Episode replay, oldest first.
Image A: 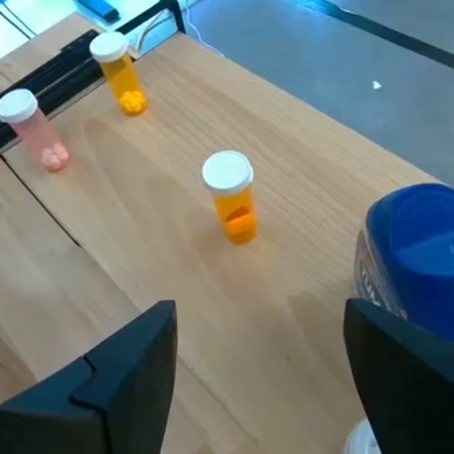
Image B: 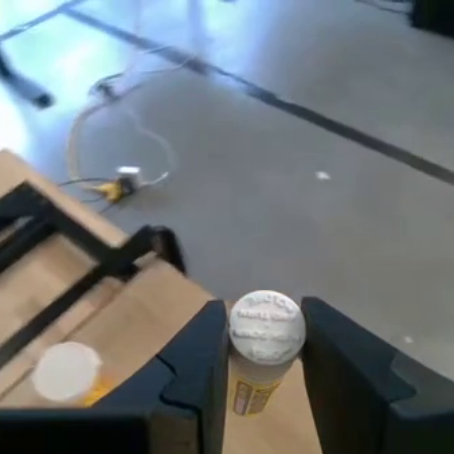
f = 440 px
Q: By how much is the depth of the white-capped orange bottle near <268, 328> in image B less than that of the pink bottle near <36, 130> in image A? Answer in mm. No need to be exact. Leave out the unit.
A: 211
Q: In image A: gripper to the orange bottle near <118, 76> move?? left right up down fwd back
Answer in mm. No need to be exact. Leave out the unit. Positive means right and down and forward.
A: (-92, -58, +252)
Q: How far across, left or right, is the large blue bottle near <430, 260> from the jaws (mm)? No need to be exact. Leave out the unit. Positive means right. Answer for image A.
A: +65
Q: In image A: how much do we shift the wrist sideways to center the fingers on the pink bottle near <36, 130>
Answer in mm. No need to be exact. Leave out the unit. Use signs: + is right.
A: -145
